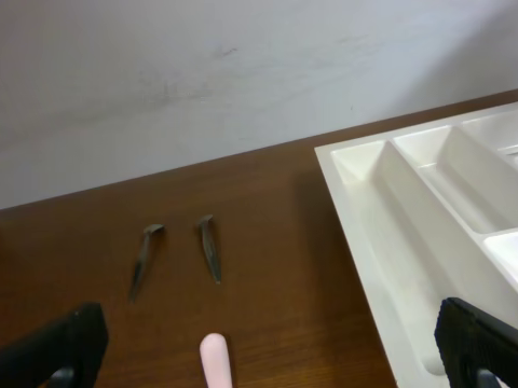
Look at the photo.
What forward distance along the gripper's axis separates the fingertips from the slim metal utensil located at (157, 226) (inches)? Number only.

13.1

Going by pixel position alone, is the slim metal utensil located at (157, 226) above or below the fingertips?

above

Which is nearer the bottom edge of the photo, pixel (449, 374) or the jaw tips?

pixel (449, 374)

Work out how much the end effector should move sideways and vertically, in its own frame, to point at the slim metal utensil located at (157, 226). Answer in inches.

6.2 to the left, 6.8 down

